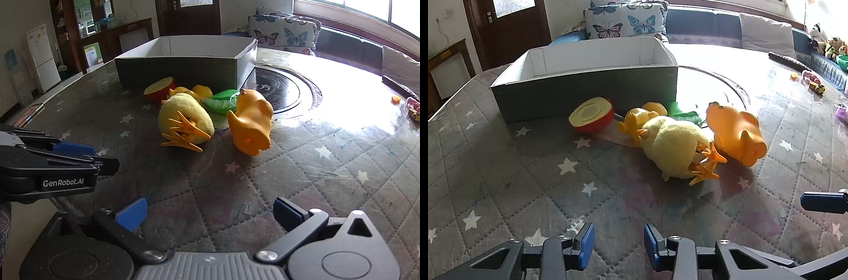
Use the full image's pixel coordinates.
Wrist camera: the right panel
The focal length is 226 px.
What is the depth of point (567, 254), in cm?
10.0
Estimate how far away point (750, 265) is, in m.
0.073
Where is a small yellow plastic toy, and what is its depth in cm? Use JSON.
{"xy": [637, 118], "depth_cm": 23.7}
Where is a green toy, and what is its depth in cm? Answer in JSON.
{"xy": [683, 112], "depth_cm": 26.3}
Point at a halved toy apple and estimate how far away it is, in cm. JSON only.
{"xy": [591, 115], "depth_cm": 27.0}
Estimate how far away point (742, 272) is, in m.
0.065
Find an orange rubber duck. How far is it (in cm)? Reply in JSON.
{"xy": [736, 134], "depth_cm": 21.2}
